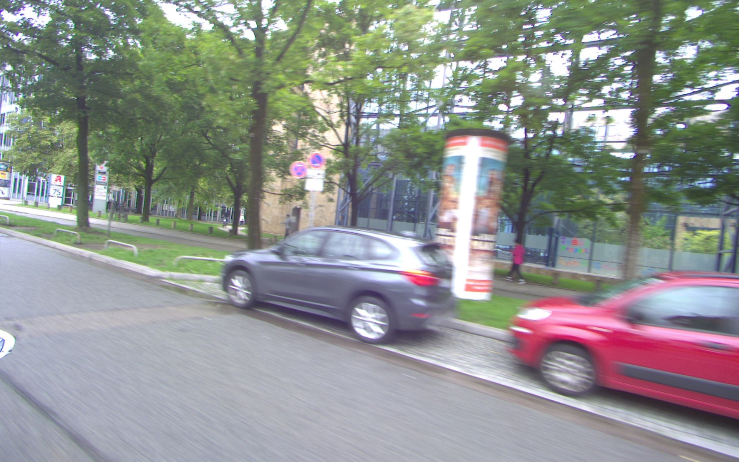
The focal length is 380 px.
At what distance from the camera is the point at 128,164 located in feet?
87.5

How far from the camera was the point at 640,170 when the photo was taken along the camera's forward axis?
726cm

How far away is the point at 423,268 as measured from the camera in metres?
5.20

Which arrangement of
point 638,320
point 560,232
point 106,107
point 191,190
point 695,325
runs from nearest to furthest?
point 638,320 < point 695,325 < point 106,107 < point 560,232 < point 191,190

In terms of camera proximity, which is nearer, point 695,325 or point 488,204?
point 695,325

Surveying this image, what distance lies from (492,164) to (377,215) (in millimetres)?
23823

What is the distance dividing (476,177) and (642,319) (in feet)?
16.6

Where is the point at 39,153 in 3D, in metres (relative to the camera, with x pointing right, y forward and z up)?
(-38.32, 43.90, 9.78)

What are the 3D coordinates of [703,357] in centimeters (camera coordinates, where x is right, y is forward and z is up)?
(325, 371, -110)

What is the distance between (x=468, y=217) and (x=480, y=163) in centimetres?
117

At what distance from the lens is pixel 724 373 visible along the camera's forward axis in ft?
11.9

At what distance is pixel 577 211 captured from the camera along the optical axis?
14.8 metres

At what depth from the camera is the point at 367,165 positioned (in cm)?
2449

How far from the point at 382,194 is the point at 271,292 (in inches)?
937

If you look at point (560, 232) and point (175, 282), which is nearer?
point (175, 282)

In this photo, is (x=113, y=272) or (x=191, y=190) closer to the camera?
(x=113, y=272)

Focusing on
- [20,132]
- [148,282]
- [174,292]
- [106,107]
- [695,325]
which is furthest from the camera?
[20,132]

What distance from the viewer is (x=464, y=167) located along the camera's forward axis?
8.56 m

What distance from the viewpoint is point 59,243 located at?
39.1 feet

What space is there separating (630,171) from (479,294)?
12.4 feet

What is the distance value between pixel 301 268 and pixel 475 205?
4416 mm

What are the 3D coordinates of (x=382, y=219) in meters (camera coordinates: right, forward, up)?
(0.86, 29.66, 1.64)

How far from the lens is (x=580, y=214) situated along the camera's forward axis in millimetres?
15221
